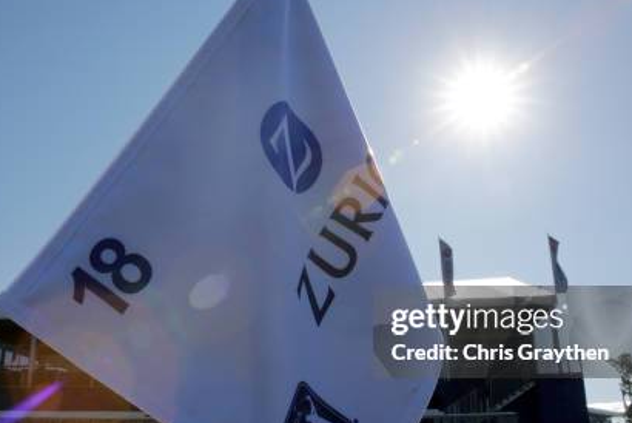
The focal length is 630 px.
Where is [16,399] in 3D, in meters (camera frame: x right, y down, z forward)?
(-10.97, 6.85, 22.45)

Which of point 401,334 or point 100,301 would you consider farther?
point 401,334

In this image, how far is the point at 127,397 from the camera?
2147 millimetres

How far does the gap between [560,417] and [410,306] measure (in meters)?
21.2

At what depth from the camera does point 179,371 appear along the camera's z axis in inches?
90.8

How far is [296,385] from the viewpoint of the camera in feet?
8.15

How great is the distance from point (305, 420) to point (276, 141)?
3.97 ft

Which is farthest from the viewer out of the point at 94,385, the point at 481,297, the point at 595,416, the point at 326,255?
the point at 595,416

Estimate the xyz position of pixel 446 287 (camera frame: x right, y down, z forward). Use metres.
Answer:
(5.44, 3.20, 26.57)

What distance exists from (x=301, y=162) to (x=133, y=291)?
1016 millimetres

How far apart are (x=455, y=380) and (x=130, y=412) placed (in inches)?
499

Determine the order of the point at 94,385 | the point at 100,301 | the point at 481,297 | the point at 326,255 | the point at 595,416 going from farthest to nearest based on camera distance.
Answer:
1. the point at 595,416
2. the point at 481,297
3. the point at 94,385
4. the point at 326,255
5. the point at 100,301

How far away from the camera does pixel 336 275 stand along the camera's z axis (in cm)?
296

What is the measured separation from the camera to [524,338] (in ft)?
91.3

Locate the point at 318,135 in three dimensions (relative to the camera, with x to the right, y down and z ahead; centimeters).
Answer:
(1, -37, 310)

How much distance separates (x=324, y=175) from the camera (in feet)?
10.0

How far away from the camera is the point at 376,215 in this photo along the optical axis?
10.5 ft

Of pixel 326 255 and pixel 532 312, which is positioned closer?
pixel 326 255

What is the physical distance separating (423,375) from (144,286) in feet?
4.91

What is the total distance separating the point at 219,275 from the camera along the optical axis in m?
2.54

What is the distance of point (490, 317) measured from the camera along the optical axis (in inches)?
1084

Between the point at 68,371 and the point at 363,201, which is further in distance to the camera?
the point at 68,371

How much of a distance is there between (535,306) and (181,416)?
86.8ft
